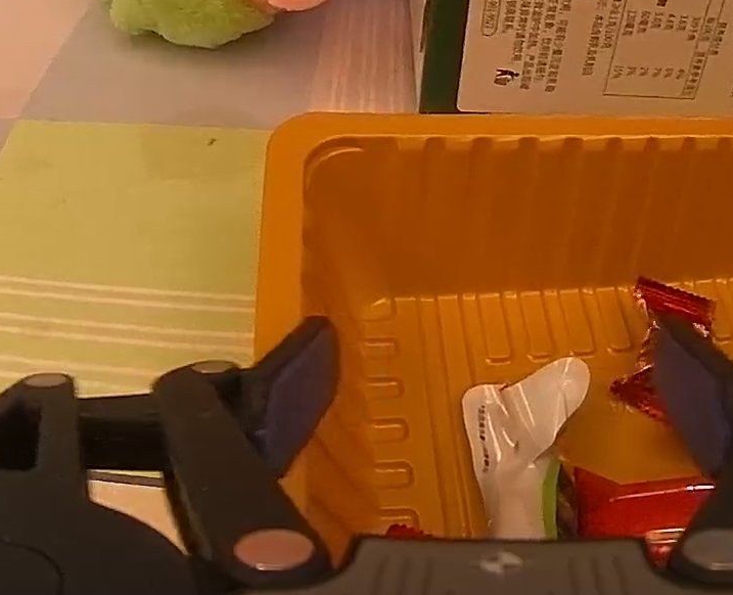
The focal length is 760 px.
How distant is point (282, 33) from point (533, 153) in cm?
21.2

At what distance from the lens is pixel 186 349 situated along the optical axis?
273 mm

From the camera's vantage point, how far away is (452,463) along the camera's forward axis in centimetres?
24.5

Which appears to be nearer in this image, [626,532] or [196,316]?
[626,532]

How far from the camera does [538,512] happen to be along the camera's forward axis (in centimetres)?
20.7

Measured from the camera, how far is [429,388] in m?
0.262

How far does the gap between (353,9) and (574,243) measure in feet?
0.748

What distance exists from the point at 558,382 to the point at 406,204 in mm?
78

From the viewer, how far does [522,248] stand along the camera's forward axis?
272 mm

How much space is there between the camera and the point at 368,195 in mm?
253

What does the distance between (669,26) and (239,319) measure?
0.219m

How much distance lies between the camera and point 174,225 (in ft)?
1.015

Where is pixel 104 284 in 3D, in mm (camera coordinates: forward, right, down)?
(288, -103, -2)

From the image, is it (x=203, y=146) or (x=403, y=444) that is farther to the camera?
(x=203, y=146)

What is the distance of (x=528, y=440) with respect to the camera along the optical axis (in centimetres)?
22.4

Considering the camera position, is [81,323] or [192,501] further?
[81,323]

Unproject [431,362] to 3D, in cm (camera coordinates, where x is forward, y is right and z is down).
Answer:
(26.8, 2.2, 2.3)
